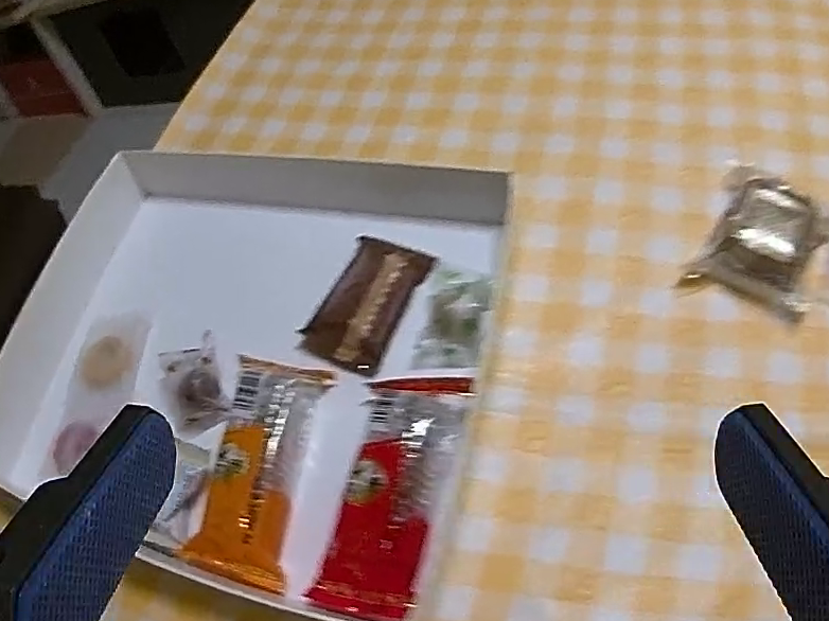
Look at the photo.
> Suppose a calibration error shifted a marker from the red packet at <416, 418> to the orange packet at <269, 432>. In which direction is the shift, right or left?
left
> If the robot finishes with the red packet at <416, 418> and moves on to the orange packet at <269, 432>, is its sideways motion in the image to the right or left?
left
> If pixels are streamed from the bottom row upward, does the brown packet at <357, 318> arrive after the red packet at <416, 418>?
yes
